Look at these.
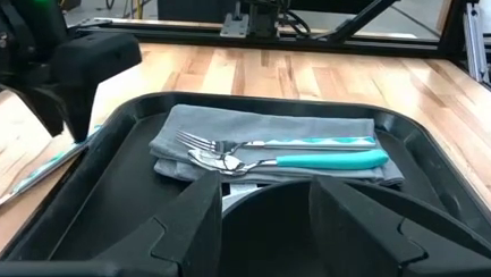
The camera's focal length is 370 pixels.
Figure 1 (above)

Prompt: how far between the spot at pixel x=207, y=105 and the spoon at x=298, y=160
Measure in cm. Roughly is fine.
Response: 17

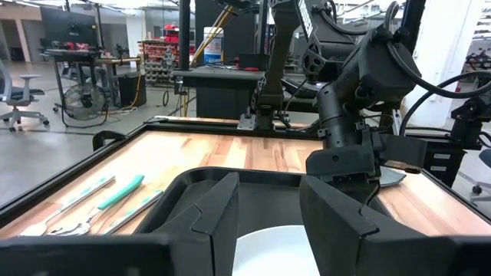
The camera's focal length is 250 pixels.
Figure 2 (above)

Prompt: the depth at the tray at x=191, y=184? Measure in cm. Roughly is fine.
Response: 48

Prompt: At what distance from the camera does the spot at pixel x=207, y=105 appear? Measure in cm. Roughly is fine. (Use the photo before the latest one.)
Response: 48

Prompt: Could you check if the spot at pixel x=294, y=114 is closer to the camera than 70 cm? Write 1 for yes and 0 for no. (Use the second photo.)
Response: 0

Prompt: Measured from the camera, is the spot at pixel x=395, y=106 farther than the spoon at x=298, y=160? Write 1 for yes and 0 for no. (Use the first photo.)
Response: 1

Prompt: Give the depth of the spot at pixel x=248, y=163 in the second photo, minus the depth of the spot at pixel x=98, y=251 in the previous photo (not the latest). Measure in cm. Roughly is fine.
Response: 32

